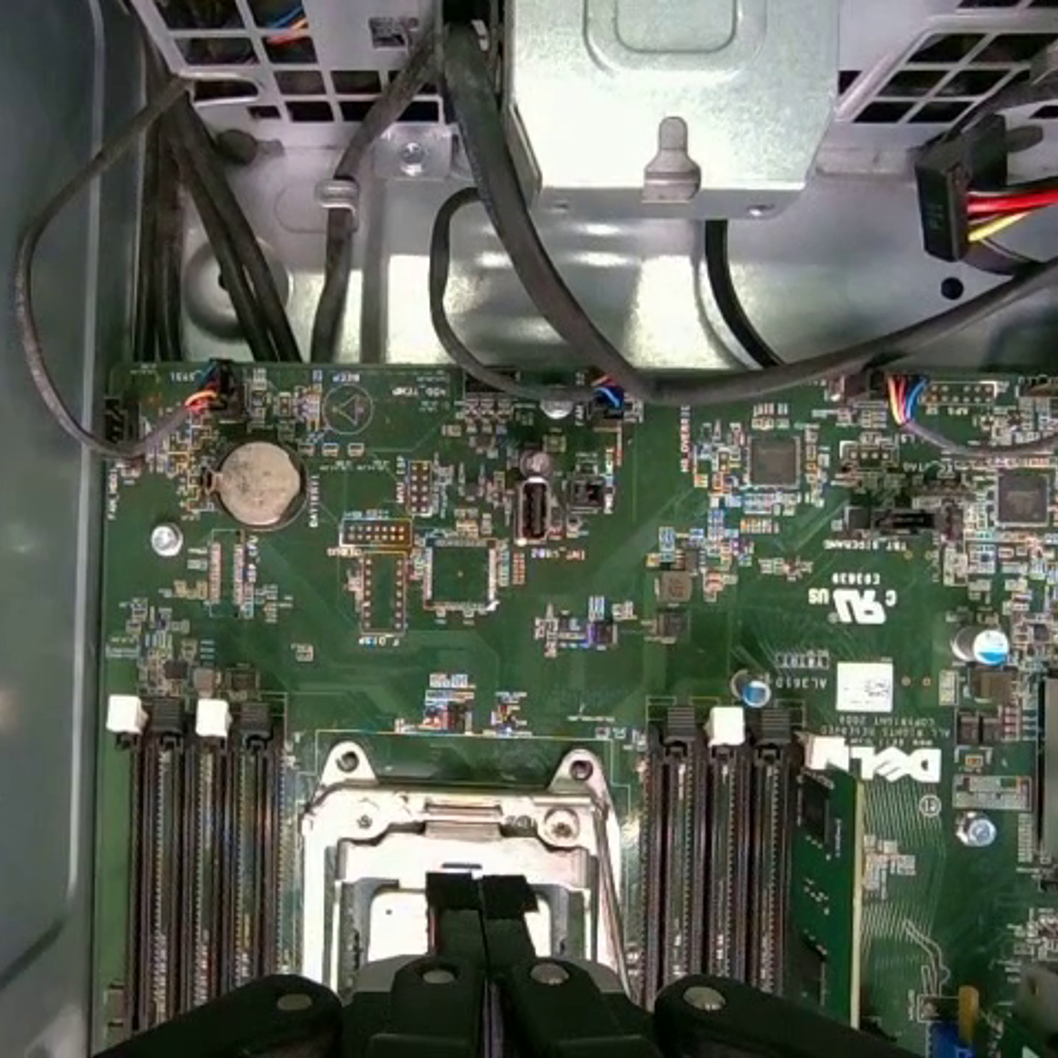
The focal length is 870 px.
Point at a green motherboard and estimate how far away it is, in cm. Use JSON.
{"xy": [419, 567], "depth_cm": 21.2}
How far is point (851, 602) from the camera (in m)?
0.206
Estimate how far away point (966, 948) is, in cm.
20.3
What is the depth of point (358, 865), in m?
0.204
